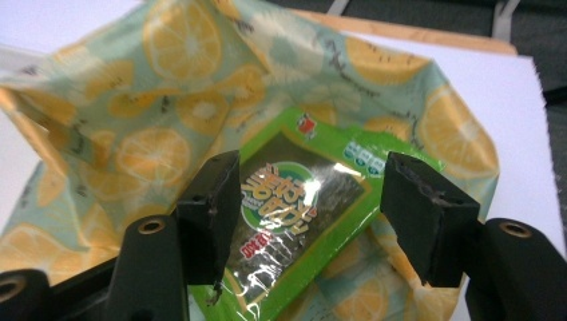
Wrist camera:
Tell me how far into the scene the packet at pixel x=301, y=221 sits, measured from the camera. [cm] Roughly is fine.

It's about 17cm away.

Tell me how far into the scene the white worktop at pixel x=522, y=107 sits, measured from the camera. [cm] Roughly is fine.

It's about 25cm away.

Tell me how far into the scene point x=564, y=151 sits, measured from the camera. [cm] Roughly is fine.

It's about 105cm away.

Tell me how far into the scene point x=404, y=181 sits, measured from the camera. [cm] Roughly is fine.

It's about 8cm away.

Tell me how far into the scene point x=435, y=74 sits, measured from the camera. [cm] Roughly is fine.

It's about 16cm away.

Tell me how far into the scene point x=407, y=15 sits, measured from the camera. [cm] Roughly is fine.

It's about 149cm away.

